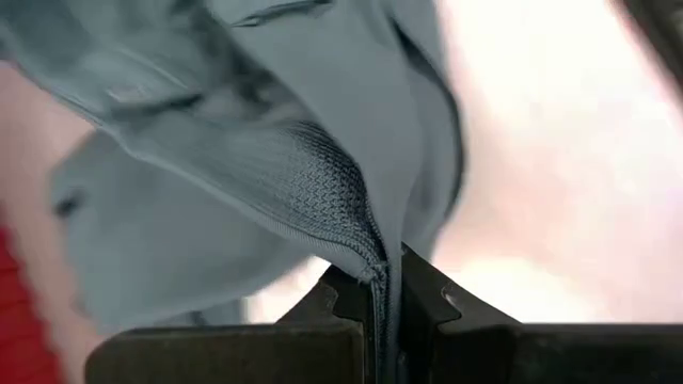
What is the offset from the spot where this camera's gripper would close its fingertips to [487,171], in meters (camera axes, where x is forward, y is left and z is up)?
(0.128, -0.088, 0.036)

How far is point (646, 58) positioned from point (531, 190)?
107 mm

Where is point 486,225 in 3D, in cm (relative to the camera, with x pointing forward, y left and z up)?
(23.8, -9.8, -2.1)

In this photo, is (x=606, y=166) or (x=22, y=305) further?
(x=22, y=305)

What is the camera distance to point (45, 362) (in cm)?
30.5

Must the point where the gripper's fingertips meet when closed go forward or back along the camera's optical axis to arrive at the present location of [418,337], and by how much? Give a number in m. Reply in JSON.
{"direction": "back", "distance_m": 0.044}

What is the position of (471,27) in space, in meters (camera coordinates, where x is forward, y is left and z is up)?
(0.241, -0.089, 0.118)

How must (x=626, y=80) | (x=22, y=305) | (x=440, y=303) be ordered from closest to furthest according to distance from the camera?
(x=440, y=303) → (x=626, y=80) → (x=22, y=305)

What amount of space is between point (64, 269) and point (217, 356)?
0.376 m

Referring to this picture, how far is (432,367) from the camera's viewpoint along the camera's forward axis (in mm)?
59

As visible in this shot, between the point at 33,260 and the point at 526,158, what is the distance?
0.437 meters

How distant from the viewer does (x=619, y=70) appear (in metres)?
0.220

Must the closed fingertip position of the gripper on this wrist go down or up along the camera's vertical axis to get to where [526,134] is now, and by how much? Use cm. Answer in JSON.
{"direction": "up", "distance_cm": 6.0}

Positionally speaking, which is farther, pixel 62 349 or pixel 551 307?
pixel 62 349

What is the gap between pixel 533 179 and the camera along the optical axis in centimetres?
23.2

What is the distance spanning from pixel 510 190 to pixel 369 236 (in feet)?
0.600

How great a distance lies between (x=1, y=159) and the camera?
1.100 feet

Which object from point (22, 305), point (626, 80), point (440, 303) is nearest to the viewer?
point (440, 303)

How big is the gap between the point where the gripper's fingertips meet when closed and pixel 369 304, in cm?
4.3

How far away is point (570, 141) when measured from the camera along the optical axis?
0.743 feet

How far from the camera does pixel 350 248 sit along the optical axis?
0.084 m

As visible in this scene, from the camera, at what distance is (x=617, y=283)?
221 mm

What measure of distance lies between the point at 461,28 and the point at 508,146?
3.55 inches

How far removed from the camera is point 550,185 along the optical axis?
229 millimetres

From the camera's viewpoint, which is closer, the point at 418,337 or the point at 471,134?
the point at 418,337

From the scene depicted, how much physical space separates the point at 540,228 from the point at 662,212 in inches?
2.82

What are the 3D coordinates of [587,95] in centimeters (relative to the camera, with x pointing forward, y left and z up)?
(22.4, -15.9, 6.6)
